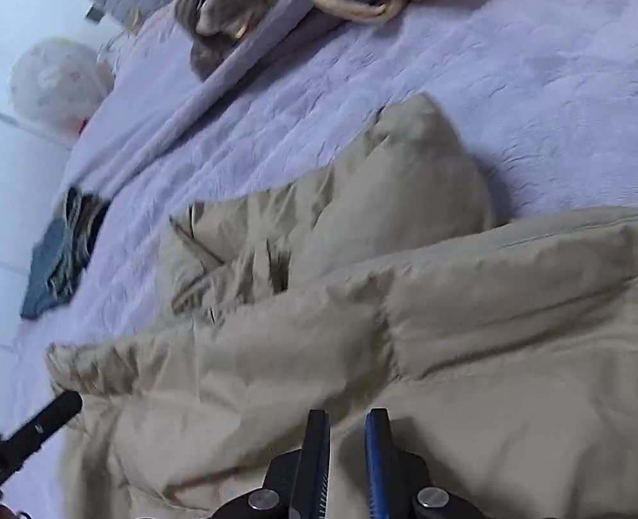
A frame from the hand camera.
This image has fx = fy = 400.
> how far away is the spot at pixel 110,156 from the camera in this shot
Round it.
69 cm.
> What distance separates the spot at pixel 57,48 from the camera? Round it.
149 cm.
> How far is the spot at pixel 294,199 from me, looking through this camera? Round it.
24 cm.
